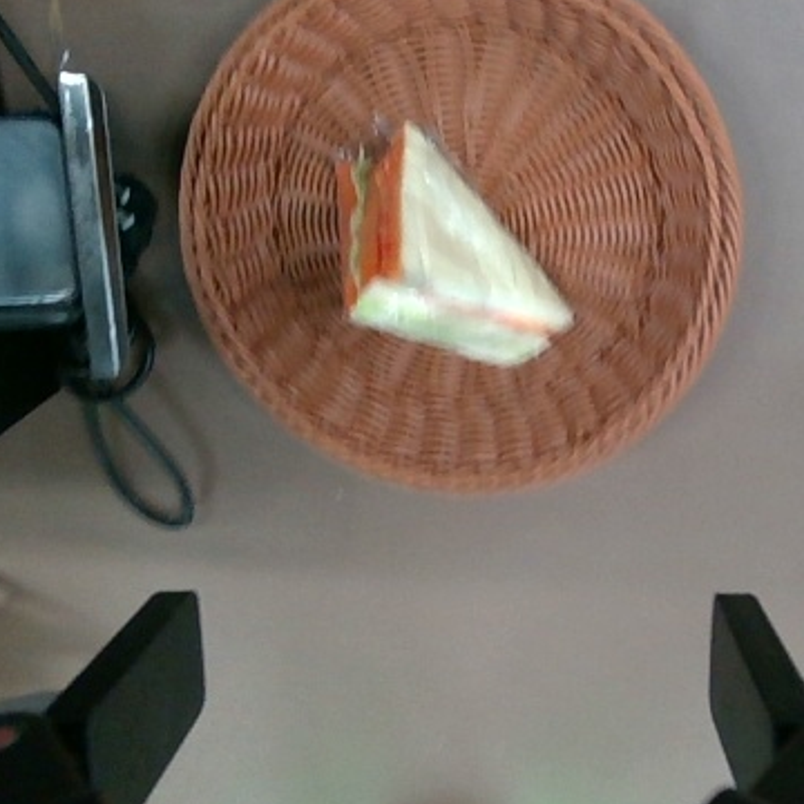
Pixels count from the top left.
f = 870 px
Input: If a slot were just wide enough for the basket seen at 633,68 to pass through, could the sandwich pass through it too? Return JSON.
Output: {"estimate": "yes"}
Input: If only a small saucer is free to put one down on, which would fit on it more easily, the sandwich or the basket seen at 633,68? Return JSON.
Output: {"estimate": "the sandwich"}
